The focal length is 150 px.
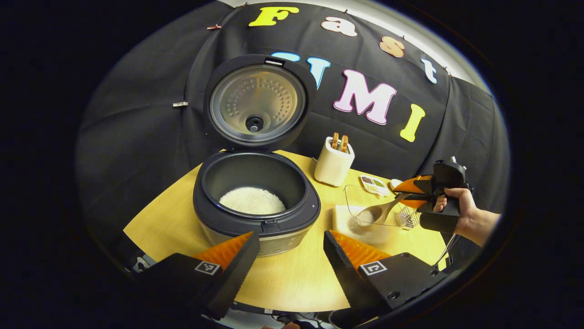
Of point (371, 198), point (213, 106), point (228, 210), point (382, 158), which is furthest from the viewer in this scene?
point (382, 158)

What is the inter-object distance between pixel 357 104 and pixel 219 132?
2.457ft

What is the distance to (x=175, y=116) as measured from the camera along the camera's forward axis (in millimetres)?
611

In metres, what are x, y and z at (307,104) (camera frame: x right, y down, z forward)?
(0.036, -0.159, 0.300)

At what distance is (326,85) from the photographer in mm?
673

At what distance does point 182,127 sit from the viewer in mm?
698

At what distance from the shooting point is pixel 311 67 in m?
0.622

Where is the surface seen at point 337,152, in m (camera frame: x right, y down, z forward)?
(0.173, -0.061, 0.527)

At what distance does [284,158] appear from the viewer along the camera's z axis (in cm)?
38.3

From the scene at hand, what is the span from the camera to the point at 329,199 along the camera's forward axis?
1.698 feet

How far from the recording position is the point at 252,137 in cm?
34.1

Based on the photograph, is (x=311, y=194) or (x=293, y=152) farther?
(x=293, y=152)

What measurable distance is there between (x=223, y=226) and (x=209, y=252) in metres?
0.085

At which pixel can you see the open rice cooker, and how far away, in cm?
(256, 197), 36.3 cm

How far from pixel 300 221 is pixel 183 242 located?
0.269m

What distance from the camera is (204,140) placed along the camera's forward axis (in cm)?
80.8

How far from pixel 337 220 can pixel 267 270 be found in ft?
0.783

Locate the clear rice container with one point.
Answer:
(365, 214)

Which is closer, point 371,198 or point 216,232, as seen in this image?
point 216,232
